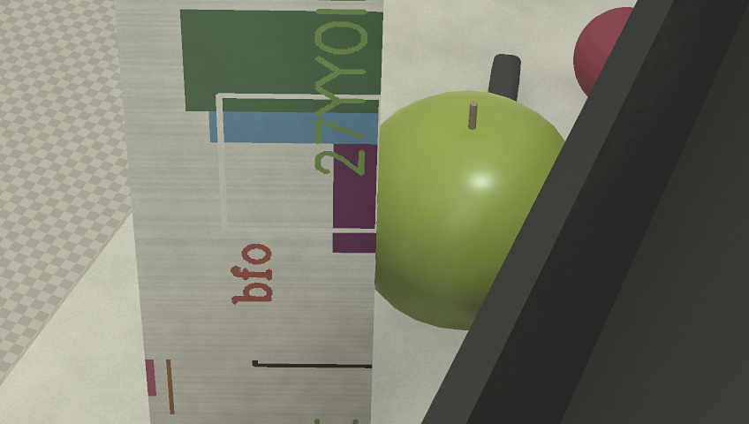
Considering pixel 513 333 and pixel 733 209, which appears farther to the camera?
pixel 733 209

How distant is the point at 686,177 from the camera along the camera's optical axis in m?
0.756

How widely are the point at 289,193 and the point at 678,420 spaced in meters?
0.188

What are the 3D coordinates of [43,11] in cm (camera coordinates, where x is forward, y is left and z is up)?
(192.8, 30.9, 18.7)

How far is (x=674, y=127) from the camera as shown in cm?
72.8

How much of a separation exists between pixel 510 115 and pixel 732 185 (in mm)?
120

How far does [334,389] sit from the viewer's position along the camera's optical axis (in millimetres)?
608

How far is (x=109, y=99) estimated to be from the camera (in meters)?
1.842

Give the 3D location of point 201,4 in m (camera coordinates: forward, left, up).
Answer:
(0.506, 0.042, 0.051)

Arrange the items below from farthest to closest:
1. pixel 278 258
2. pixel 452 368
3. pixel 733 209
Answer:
pixel 733 209, pixel 278 258, pixel 452 368

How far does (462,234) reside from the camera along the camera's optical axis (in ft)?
2.142

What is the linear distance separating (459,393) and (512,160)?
14.8cm

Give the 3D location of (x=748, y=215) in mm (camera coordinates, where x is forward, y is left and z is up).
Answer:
(743, -135, -1)

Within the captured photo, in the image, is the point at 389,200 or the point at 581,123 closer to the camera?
the point at 581,123

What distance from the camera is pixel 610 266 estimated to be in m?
0.678

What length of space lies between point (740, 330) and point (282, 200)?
0.216 meters

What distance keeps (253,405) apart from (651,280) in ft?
0.567

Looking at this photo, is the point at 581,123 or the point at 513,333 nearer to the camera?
the point at 513,333

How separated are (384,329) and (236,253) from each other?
0.145m

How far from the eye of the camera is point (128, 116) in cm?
53.2

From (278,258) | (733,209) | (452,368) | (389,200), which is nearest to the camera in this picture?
(452,368)

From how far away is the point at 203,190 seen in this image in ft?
1.806

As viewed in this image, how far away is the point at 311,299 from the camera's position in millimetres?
581
